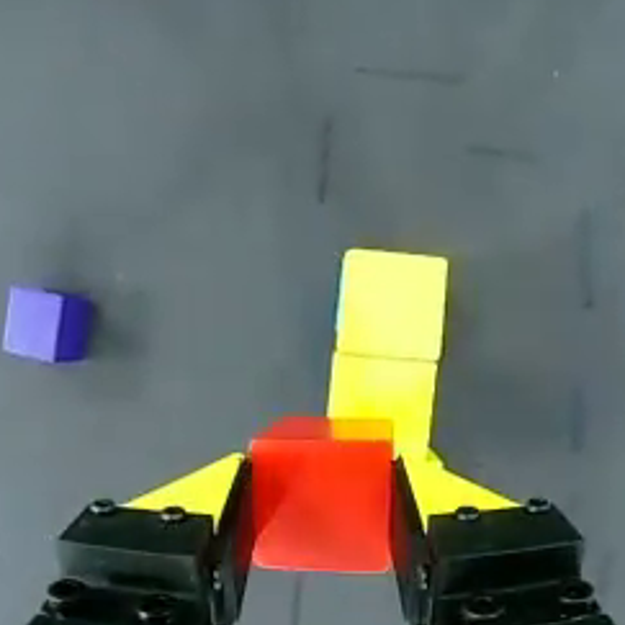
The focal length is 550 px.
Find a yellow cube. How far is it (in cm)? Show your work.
Position in the image: (389, 315)
Endpoints: (341, 300), (443, 309)
Size in pixels = √((443 − 341)² + (309 − 300)²) = 102 px
True size ≈ 3.0 cm
Depth = focal length × true size ÷ size in pixels = 550 × 3.0 ÷ 102 = 16.2 cm
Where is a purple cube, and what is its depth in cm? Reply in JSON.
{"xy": [47, 322], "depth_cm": 21.0}
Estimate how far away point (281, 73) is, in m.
0.26
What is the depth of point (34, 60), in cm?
25.5
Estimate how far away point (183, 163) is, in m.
0.25
